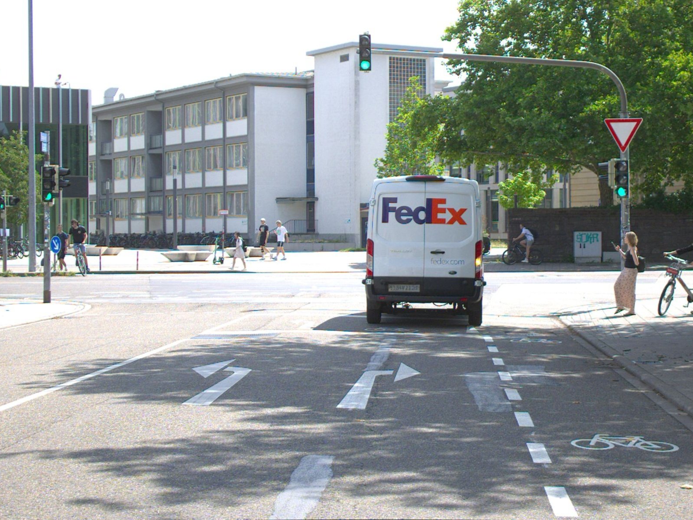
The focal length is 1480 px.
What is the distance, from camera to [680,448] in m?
11.1

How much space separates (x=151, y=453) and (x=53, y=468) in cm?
88

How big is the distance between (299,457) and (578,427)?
2.94 metres

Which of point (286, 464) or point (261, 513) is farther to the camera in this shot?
point (286, 464)

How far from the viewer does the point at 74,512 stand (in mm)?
8210

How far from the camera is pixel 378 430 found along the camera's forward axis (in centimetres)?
1179

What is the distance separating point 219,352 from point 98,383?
391cm

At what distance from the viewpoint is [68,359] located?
1868cm

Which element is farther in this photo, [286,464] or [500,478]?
[286,464]

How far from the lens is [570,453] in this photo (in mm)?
10646

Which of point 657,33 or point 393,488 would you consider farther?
point 657,33

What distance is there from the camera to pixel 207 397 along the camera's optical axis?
14.0m

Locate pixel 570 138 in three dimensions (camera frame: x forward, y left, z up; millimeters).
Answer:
(57924, -8761, 4745)

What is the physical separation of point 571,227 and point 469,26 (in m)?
11.0

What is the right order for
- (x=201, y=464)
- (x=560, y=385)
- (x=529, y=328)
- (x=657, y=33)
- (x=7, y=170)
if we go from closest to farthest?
(x=201, y=464) → (x=560, y=385) → (x=529, y=328) → (x=657, y=33) → (x=7, y=170)

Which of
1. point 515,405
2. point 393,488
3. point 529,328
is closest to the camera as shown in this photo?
point 393,488

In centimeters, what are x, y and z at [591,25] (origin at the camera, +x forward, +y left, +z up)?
(6310, -1045, 994)

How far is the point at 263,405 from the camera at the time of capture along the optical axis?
13.3 meters

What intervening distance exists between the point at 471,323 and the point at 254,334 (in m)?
5.01

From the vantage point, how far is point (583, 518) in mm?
8208

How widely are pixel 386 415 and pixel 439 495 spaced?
12.9 ft

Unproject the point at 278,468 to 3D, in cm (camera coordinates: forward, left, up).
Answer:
(981, 45, -137)

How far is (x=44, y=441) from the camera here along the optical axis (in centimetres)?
1093
